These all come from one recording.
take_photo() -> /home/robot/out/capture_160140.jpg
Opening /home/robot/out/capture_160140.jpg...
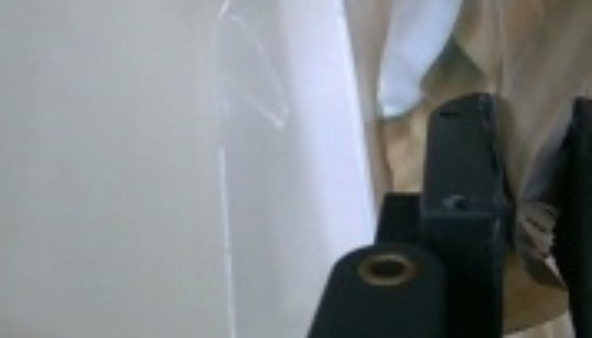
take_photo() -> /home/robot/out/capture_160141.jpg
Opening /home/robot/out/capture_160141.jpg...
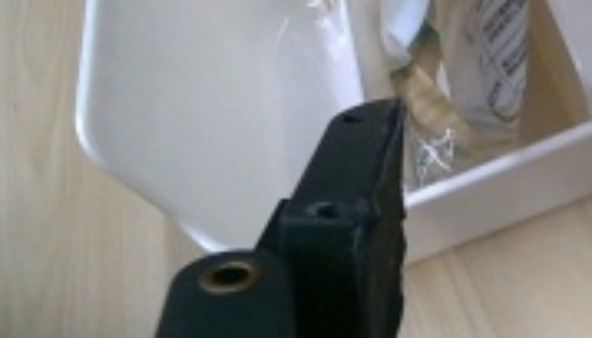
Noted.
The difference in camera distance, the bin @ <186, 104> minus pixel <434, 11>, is five centimetres.
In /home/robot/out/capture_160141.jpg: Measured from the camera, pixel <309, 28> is thirty centimetres away.
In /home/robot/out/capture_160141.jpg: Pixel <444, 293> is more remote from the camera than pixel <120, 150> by three centimetres.
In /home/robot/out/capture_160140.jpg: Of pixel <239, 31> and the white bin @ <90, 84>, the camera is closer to the white bin @ <90, 84>.
